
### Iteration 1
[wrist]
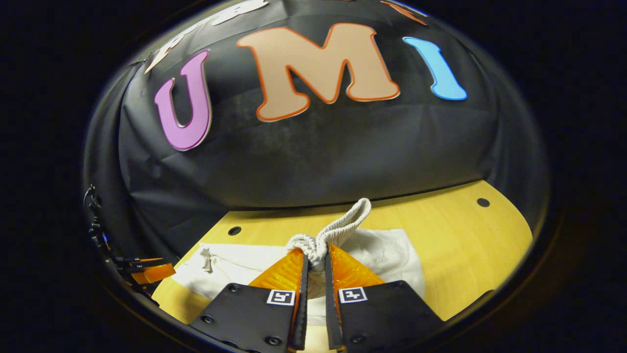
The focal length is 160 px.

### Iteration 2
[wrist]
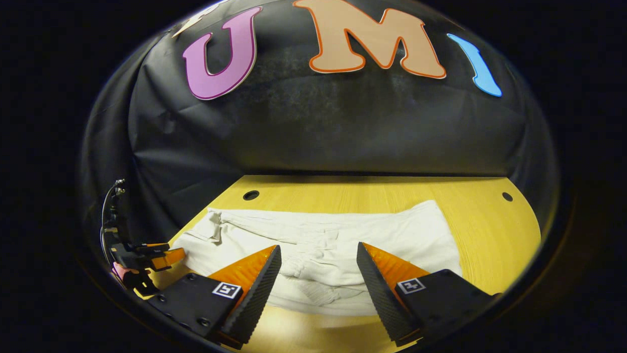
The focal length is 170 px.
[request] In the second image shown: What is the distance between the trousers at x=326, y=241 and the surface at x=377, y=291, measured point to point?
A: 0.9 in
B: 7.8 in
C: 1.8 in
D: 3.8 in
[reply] B
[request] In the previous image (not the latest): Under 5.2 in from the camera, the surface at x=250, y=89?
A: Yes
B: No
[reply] B
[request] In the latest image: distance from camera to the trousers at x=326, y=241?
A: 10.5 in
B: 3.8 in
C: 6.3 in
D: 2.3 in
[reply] A
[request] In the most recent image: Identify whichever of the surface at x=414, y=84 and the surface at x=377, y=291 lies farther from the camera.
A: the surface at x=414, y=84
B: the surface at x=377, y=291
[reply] A
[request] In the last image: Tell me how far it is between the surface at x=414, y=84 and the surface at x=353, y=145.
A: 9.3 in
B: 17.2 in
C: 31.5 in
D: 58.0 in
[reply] A
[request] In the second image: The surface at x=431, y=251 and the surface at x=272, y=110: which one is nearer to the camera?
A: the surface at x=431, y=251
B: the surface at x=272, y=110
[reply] A
